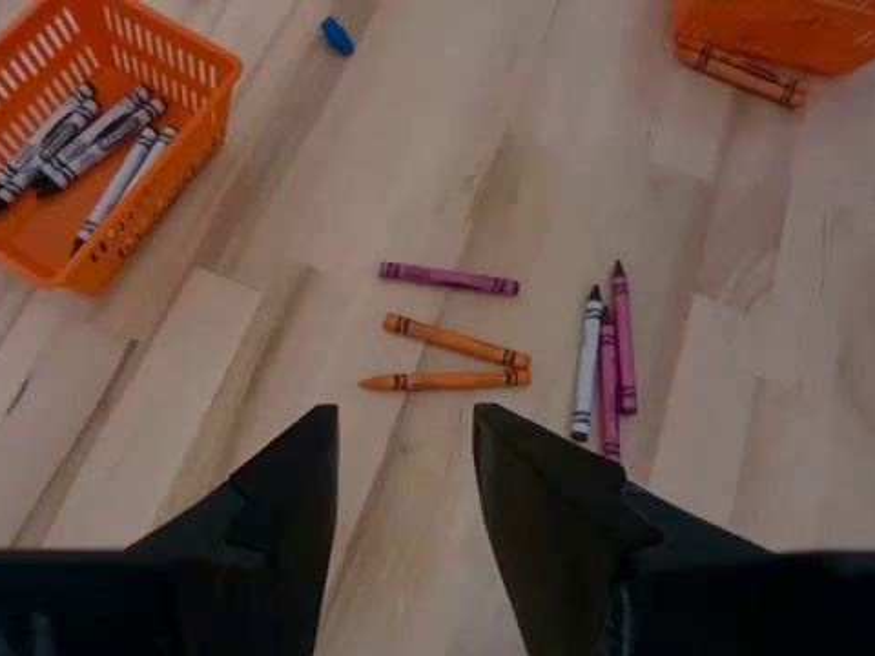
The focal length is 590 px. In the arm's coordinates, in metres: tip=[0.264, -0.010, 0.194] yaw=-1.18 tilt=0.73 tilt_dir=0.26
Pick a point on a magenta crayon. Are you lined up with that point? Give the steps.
Magenta crayon: at (396, 272)
Spot straight below the gripper: (339, 517)
Gap right in the image ≈ 0.030 m
Gap up in the image ≈ 0.131 m
Image right, in the arm's axes = (cos(yaw), sin(yaw)) = (cos(-1.18), sin(-1.18)) = (0.381, -0.925)
Image up, in the arm's axes = (-sin(yaw), cos(yaw)) = (0.925, 0.381)
Move = gap right × image right + gap up × image up = 0.030 × (0.381, -0.925) + 0.131 × (0.925, 0.381) = (0.133, 0.022) m
Goal = tip + move = (0.264, -0.010) + (0.133, 0.022) = (0.397, 0.012) m
Distance to move = √(0.133² + 0.022²) = 0.135 m
Lined up (within 0.02 m)? 0.135 ≥ 0.02, so no
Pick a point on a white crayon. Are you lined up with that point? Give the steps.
White crayon: at (589, 347)
Spot straight below the gripper: (339, 517)
Gap right in the image ≈ 0.138 m
Gap up in the image ≈ 0.090 m
Image right, in the arm's axes = (cos(yaw), sin(yaw)) = (cos(-1.18), sin(-1.18)) = (0.381, -0.925)
Image up, in the arm's axes = (-sin(yaw), cos(yaw)) = (0.925, 0.381)
Move = gap right × image right + gap up × image up = 0.138 × (0.381, -0.925) + 0.090 × (0.925, 0.381) = (0.136, -0.093) m
Goal = tip + move = (0.264, -0.010) + (0.136, -0.093) = (0.400, -0.103) m
Distance to move = √(0.136² + (-0.093)²) = 0.165 m
Lined up (within 0.02 m)? 0.165 ≥ 0.02, so no
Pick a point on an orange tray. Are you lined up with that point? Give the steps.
Orange tray: at (104, 42)
Spot straight below the gripper: (339, 517)
Gap right in the image ≈ -0.142 m
Gap up in the image ≈ 0.259 m
Image right, in the arm's axes = (cos(yaw), sin(yaw)) = (cos(-1.18), sin(-1.18)) = (0.381, -0.925)
Image up, in the arm's axes = (-sin(yaw), cos(yaw)) = (0.925, 0.381)
Move = gap right × image right + gap up × image up = -0.142 × (0.381, -0.925) + 0.259 × (0.925, 0.381) = (0.185, 0.230) m
Goal = tip + move = (0.264, -0.010) + (0.185, 0.230) = (0.449, 0.220) m
Distance to move = √(0.185² + 0.230²) = 0.295 m
Lined up (within 0.02 m)? 0.295 ≥ 0.02, so no
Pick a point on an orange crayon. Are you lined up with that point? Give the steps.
Orange crayon: at (436, 336)
Spot straight below the gripper: (339, 517)
Gap right in the image ≈ 0.051 m
Gap up in the image ≈ 0.095 m
Image right, in the arm's axes = (cos(yaw), sin(yaw)) = (cos(-1.18), sin(-1.18)) = (0.381, -0.925)
Image up, in the arm's axes = (-sin(yaw), cos(yaw)) = (0.925, 0.381)
Move = gap right × image right + gap up × image up = 0.051 × (0.381, -0.925) + 0.095 × (0.925, 0.381) = (0.107, -0.011) m
Goal = tip + move = (0.264, -0.010) + (0.107, -0.011) = (0.371, -0.021) m
Distance to move = √(0.107² + (-0.011)²) = 0.108 m
Lined up (within 0.02 m)? 0.108 ≥ 0.02, so no
